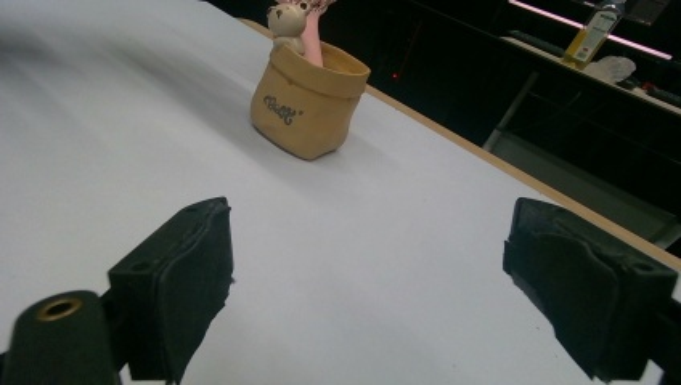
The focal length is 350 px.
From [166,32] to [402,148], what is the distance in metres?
0.32

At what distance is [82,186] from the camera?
192 mm

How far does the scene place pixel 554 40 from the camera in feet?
4.48

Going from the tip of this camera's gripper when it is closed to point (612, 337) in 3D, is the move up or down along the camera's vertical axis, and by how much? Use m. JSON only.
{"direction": "down", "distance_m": 0.021}

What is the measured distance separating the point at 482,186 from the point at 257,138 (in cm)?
22.8

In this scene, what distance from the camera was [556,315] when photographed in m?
0.08

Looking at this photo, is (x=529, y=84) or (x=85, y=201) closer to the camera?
(x=85, y=201)

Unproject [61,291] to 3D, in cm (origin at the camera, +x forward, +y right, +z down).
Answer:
(14.5, -11.6, 4.1)

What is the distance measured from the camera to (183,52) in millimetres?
390

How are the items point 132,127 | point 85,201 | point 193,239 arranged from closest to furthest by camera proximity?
1. point 193,239
2. point 85,201
3. point 132,127

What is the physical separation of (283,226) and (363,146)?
15.4cm

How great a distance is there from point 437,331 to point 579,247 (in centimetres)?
13.3

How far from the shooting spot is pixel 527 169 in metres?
1.62

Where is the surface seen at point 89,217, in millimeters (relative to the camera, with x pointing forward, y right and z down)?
(178, -129, 13)

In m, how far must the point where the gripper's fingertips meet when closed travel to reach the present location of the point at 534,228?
0.05

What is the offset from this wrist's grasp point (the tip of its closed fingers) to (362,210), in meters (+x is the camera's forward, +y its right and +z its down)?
(0.144, 0.008, 0.007)

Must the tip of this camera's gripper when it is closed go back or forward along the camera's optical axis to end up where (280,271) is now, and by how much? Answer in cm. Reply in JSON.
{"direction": "forward", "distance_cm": 7.6}

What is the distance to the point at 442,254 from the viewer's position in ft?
0.81

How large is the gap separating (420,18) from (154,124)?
3.578 feet

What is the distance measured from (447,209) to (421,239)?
0.06 metres

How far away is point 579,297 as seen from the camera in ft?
0.24

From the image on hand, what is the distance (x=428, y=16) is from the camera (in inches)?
43.96

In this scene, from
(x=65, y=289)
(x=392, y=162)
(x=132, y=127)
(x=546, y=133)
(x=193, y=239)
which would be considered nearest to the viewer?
(x=193, y=239)

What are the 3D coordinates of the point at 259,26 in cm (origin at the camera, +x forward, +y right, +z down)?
(61.7, -14.3, -29.4)

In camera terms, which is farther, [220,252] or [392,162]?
[392,162]

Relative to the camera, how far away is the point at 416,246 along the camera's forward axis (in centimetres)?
24.3

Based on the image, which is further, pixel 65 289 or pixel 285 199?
pixel 285 199
